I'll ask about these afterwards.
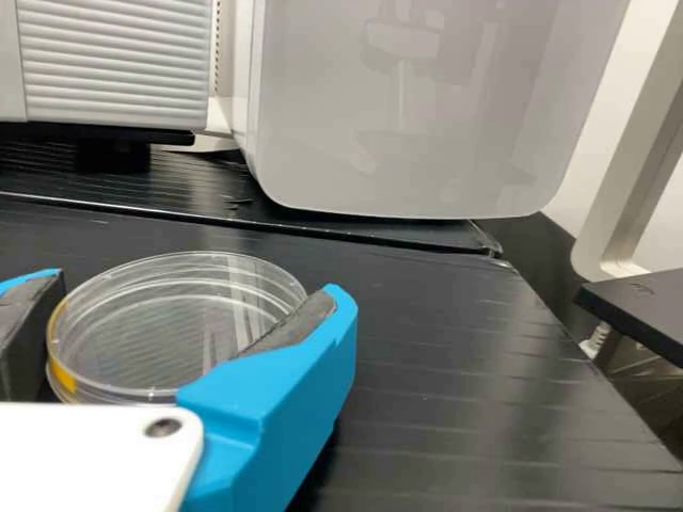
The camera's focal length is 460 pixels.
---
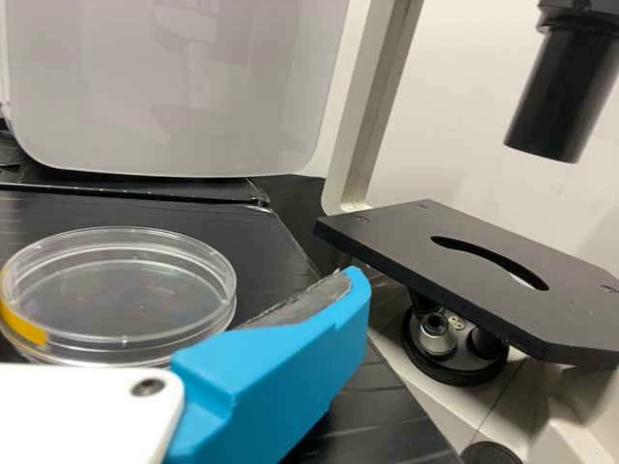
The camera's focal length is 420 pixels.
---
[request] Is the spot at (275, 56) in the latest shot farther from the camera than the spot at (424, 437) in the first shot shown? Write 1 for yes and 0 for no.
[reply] 1
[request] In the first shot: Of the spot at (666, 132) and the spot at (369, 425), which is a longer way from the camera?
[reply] spot at (666, 132)
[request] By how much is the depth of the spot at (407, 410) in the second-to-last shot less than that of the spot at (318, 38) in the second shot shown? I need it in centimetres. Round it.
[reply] 15
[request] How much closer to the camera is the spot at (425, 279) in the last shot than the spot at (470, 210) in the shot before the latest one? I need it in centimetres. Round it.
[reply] 10
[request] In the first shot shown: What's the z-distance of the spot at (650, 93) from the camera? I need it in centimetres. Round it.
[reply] 24
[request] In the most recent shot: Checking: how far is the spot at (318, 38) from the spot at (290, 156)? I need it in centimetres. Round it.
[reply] 8
